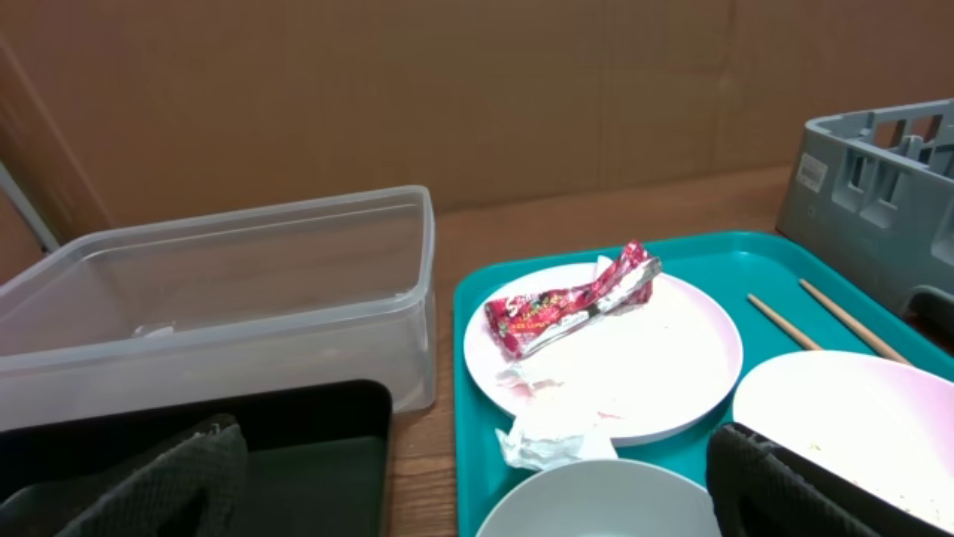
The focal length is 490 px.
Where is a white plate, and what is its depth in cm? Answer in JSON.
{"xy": [677, 337], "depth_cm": 34.6}
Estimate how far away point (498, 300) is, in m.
0.372
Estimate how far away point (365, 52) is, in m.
0.527
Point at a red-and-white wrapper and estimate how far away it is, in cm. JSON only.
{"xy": [534, 318], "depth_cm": 35.0}
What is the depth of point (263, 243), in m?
0.432
